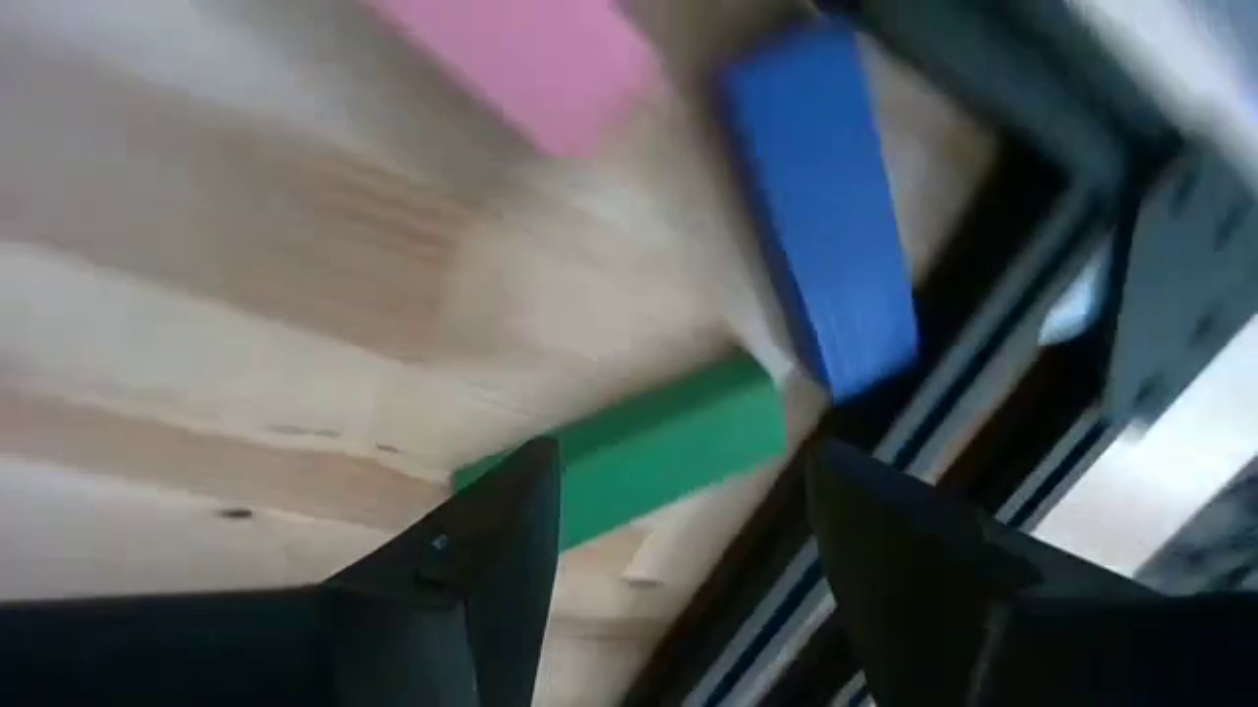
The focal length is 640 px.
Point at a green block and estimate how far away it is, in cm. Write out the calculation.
Position in the image: (649, 450)
Edge pixels: (637, 395), (680, 496)
Apparent size = √((680 − 637)² + (496 − 395)²) = 110 px
Actual size ≈ 2.7 cm
Depth = focal length × actual size ÷ apparent size = 640 × 2.7 ÷ 110 = 15.7 cm
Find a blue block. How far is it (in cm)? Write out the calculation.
Position in the image: (816, 207)
Edge pixels: (758, 230), (891, 194)
Apparent size = √((891 − 758)² + (230 − 194)²) = 138 px
Actual size ≈ 2.6 cm
Depth = focal length × actual size ÷ apparent size = 640 × 2.6 ÷ 138 = 12.1 cm
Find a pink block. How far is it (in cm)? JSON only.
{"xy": [523, 57], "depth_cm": 9.6}
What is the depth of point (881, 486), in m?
0.085
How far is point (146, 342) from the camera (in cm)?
11.5
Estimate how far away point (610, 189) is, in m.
0.123
